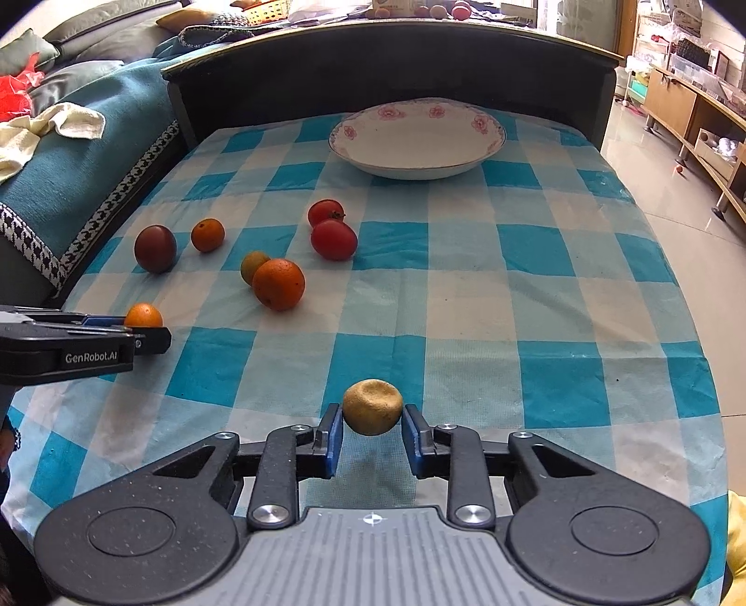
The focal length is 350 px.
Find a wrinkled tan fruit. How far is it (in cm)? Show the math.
Location: (373, 407)
Edges: (342, 407), (402, 407)
Span in pixels = 402 - 342 = 60 px
Actual span ≈ 2.3 cm
Distance from the camera = focal length × actual span / span in pixels = 350 × 2.3 / 60 = 13.4 cm
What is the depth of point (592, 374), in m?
0.171
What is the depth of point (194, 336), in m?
0.219
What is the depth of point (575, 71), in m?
0.278
